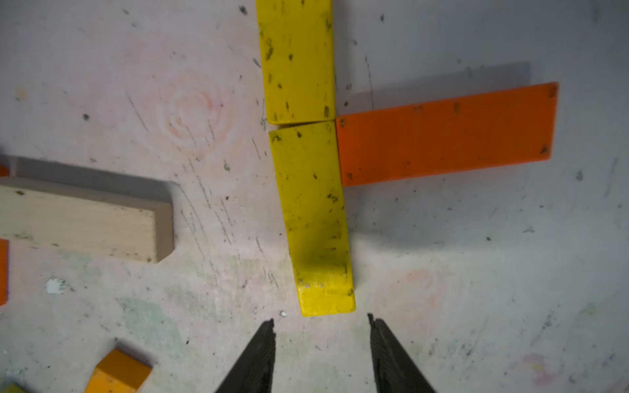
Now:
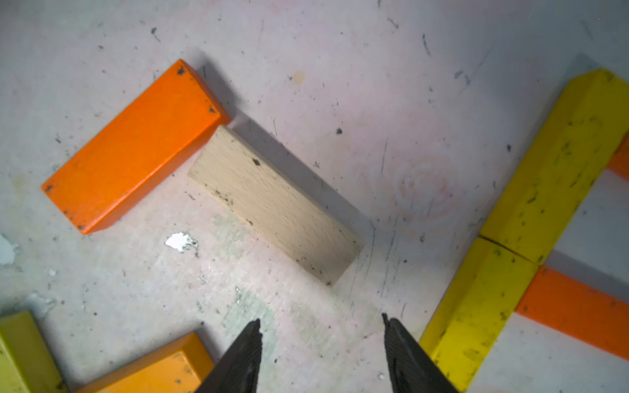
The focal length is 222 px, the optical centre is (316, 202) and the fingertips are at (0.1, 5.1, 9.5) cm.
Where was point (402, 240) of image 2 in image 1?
[210, 180]
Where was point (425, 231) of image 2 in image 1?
[224, 157]
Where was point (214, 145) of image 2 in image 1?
out of view
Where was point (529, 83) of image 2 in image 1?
out of view
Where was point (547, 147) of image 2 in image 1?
out of view
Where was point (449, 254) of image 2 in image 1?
[264, 165]
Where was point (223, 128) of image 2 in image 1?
out of view
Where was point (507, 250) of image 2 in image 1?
[284, 127]
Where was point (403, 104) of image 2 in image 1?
[115, 47]
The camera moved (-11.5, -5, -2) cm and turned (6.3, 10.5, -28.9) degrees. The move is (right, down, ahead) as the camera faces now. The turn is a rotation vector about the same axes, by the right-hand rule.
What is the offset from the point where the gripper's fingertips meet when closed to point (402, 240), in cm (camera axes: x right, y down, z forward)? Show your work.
Same point in image 1: (210, 180)
Lens distortion: small
Corrected for the turn = (210, 180) rotated by (-6.3, -10.5, 28.9) degrees = (180, 139)
Shift in x = 180 - 402 = -222 px
Pixels from centre = 180 - 316 = -136 px
Depth = (focal length · move right - pixels from centre · move ahead) / shift = (222 · (-11.5) - (-136) · (-2)) / (-222) = (-2553 - 272) / (-222) = -2825 / (-222) = 12.7 cm
Right of the camera ≈ 4.9 cm
Down from the camera ≈ 2.0 cm
From the fingertips = (right, down, depth) - fingertips = (4.9, 2.0, 12.7) - (0.1, 5.1, 9.5) = (4.8, -3.1, 3.2) cm
Would closing now pinch that exact spot? no
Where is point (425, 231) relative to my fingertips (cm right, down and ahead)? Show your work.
Same point in image 1: (224, 157)
Lens distortion: small
Corrected for the turn = (224, 157) rotated by (-6.3, -10.5, 28.9) degrees = (208, 127)
Shift in x = 208 - 425 = -217 px
Pixels from centre = 208 - 316 = -108 px
Depth = (focal length · move right - pixels from centre · move ahead) / shift = (222 · (-11.5) - (-108) · (-2)) / (-217) = (-2553 - 216) / (-217) = -2769 / (-217) = 12.8 cm
Right of the camera ≈ 6.3 cm
Down from the camera ≈ 1.5 cm
From the fingertips = (right, down, depth) - fingertips = (6.3, 1.5, 12.8) - (0.1, 5.1, 9.5) = (6.2, -3.6, 3.3) cm
Would closing now pinch that exact spot? no
